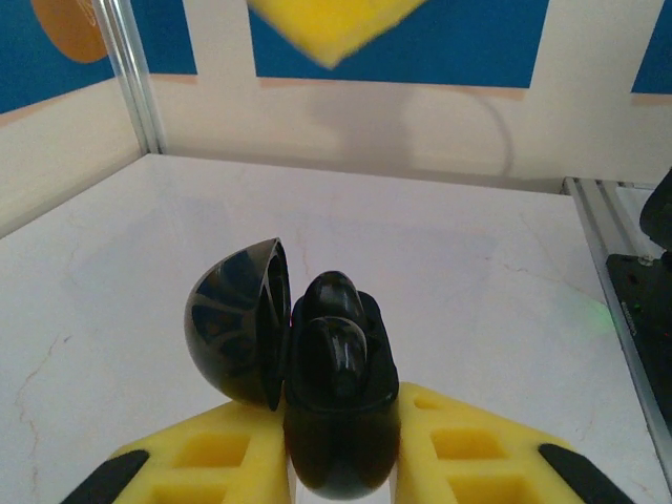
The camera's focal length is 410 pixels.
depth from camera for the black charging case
Around 0.063 m.
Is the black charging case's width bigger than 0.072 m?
No.
